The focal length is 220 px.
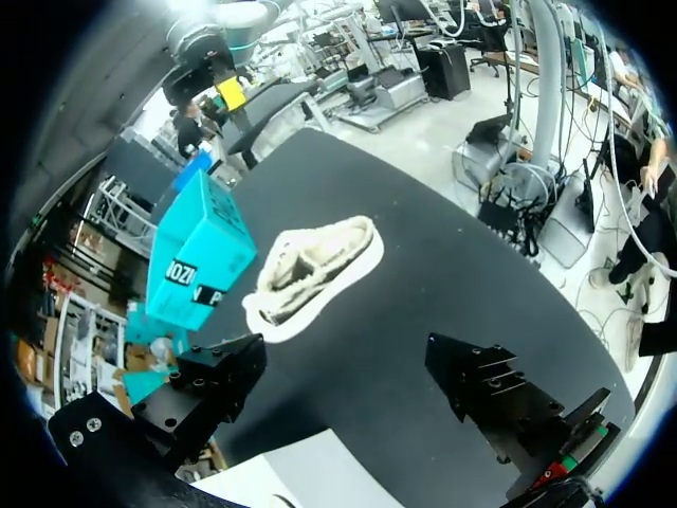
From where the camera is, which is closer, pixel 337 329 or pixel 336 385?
pixel 336 385

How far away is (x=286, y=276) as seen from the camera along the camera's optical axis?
13.39 inches

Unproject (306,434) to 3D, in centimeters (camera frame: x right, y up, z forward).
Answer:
(-6.0, -26.9, 26.6)

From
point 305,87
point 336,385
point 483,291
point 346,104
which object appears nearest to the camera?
point 483,291

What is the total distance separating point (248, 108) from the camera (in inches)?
61.64

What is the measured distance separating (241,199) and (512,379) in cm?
74.2

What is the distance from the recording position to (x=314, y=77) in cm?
261.8

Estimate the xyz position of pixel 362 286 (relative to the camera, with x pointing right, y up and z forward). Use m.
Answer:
(0.026, -0.039, 0.339)

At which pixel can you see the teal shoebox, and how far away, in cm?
(197, 248), 37.2 cm

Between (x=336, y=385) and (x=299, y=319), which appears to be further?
(x=299, y=319)

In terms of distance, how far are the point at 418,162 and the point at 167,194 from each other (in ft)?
5.811

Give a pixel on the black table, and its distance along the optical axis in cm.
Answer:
[423,275], 30.5 cm

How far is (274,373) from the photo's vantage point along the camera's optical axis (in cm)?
33.7

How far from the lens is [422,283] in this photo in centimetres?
30.1

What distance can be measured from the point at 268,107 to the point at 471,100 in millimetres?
1771

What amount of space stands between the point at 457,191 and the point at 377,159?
0.804 m

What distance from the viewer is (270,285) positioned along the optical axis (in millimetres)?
323

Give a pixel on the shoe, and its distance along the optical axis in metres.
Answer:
[311, 264], 0.302 metres

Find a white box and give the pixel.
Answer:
(307, 470)

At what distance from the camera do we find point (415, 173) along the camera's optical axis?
132.5 cm

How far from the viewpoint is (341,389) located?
0.282 metres
